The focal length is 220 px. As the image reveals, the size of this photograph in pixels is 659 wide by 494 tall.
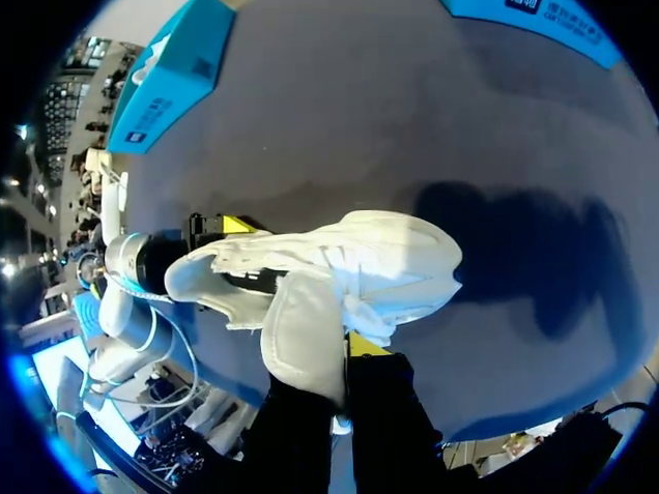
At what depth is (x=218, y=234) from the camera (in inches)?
9.81

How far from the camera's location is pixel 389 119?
19.3 cm

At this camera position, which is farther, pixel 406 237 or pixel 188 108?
pixel 188 108

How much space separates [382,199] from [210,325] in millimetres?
376

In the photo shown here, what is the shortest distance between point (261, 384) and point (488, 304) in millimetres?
382

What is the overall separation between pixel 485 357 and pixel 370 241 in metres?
0.20

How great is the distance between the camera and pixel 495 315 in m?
0.17

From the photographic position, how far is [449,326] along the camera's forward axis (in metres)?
0.20

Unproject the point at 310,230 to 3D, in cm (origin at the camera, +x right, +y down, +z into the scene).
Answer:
(-2.2, -1.9, 24.4)

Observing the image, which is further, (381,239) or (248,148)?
(248,148)

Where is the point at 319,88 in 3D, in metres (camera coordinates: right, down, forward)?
(-0.015, -0.193, 0.215)

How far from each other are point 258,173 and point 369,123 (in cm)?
15.0

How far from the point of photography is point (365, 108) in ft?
0.66

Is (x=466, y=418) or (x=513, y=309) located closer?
(x=513, y=309)

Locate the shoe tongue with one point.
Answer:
(305,333)

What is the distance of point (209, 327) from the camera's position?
0.36 meters

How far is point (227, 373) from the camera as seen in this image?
37.0cm

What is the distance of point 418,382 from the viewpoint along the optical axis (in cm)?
21.7
